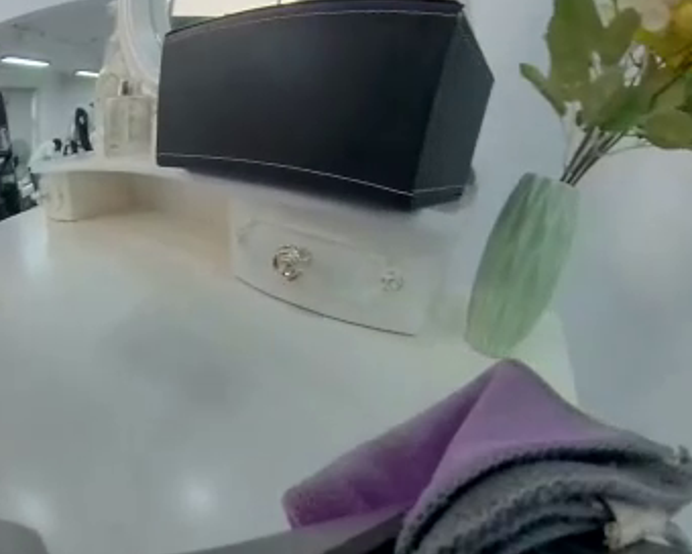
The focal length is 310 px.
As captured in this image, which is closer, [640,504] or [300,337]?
[640,504]

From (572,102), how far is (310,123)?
142 mm

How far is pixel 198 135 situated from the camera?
0.204 meters

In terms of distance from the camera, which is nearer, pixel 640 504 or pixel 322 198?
pixel 640 504

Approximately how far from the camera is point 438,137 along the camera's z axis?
0.144 meters

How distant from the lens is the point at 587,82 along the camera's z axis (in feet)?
0.413

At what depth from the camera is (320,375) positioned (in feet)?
0.583

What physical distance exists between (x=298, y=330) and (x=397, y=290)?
0.245ft

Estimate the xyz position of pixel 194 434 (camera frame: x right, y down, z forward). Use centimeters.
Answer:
(-7.7, 7.0, 13.7)

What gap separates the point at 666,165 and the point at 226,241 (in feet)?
1.561

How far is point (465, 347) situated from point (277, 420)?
135 mm

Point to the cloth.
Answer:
(495, 469)

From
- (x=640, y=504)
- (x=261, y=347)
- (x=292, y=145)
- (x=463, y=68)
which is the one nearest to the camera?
(x=640, y=504)

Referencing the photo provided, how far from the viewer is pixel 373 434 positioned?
0.454ft

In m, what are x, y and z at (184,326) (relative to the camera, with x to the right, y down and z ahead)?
(-0.115, 0.030, 0.218)

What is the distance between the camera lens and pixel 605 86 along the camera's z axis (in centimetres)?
11.8

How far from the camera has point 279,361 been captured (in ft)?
0.618

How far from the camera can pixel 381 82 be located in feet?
0.438
